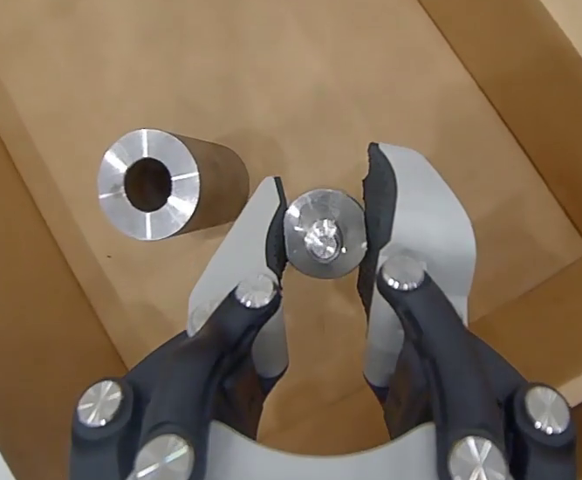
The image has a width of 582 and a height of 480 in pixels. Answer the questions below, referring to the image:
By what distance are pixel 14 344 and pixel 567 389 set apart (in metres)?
0.19

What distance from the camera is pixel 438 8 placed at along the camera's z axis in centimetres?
14.2

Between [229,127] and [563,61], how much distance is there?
135 millimetres

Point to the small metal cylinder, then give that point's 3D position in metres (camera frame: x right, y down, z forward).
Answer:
[325, 236], at (0.008, -0.001, 0.111)

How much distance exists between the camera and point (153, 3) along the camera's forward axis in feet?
0.63

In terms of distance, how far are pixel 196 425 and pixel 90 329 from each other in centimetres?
16.4

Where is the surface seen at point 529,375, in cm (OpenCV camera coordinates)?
(6.6, 3.9, 11.6)

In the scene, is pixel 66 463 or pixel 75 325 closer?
pixel 66 463

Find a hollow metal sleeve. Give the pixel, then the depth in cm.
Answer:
(165,196), 15.7 cm

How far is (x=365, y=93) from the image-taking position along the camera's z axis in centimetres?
16.8

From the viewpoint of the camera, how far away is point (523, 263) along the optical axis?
0.516 ft

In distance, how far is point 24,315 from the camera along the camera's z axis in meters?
0.19

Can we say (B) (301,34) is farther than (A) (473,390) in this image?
Yes

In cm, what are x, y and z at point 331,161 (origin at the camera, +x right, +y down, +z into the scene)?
(1.6, -3.3, 17.5)

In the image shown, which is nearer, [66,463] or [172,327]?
[66,463]

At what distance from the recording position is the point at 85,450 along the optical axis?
7.3cm

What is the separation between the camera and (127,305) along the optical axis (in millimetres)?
210

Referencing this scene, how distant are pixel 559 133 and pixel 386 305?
0.274ft

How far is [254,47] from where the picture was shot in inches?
7.07
